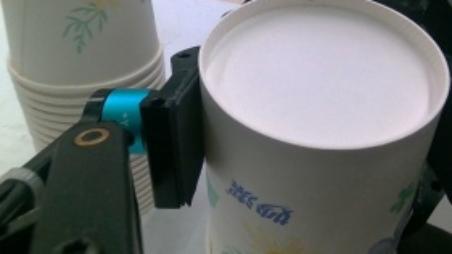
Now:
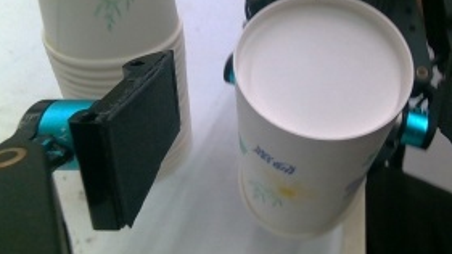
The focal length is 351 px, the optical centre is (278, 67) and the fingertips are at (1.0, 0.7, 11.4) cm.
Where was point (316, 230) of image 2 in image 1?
out of view
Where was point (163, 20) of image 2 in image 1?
[140, 44]
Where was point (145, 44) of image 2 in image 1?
[120, 69]
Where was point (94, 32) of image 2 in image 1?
[62, 55]
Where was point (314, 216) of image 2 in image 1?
out of view
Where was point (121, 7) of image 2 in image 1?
[93, 28]
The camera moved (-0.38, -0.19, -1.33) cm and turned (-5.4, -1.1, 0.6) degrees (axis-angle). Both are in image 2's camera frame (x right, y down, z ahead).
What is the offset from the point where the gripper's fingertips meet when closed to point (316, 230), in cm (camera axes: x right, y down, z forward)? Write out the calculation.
Same point in image 1: out of view, so can't triangulate
Depth: about 16.2 cm
Right of the camera = (x - centre x) * depth / focal length = (316 - 278) * 16.2 / 351 = 1.8 cm
Down from the camera = (y - centre y) * depth / focal length = (230 - 67) * 16.2 / 351 = 7.5 cm
Offset = (right, down, depth) - fingertips = (1.8, 7.5, 16.2) - (1.0, 0.7, 11.4) = (0.8, 6.8, 4.8) cm
Would the fingertips close on that exact spot? no
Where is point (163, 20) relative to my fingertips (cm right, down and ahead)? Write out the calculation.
Same point in image 1: (140, 44)
Lens distortion: small
Without the rotation = (140, 44) rotated by (5.4, 1.1, -0.6) degrees = (146, 12)
Shift in x = 146 - 163 = -17 px
Pixels from centre = 146 - 278 = -132 px
Depth = (focal length * move right - pixels from centre * move ahead) / shift = (351 * (-0.38) - (-132) * (-1.33)) / (-17) = (-133.38 - 175.56) / (-17) = -308.94 / (-17) = 18.2 cm
Right of the camera = (x - centre x) * depth / focal length = (163 - 278) * 18.2 / 351 = -6.0 cm
Down from the camera = (y - centre y) * depth / focal length = (20 - 67) * 18.2 / 351 = -2.4 cm
Offset = (right, down, depth) - fingertips = (-6.0, -2.4, 18.2) - (1.0, 0.7, 11.4) = (-7.0, -3.1, 6.8) cm
Would the fingertips close on that exact spot? no
